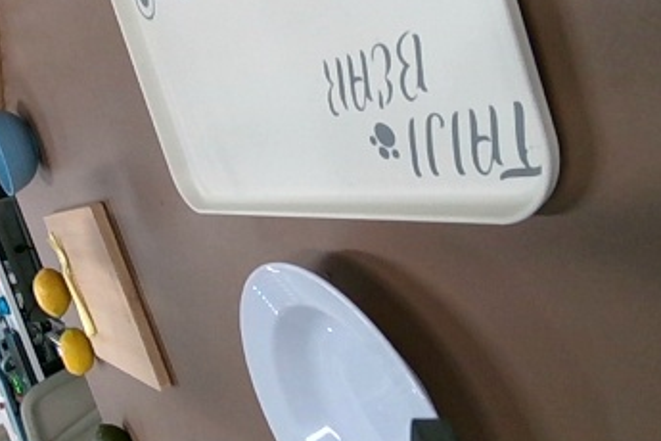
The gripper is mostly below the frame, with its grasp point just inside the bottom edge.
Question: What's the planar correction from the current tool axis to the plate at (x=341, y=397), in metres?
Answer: The in-plane displacement from the gripper axis to the plate at (x=341, y=397) amounts to 0.080 metres right and 0.135 metres down.

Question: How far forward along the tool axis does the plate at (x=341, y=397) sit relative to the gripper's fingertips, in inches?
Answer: Around 12.3 inches forward.

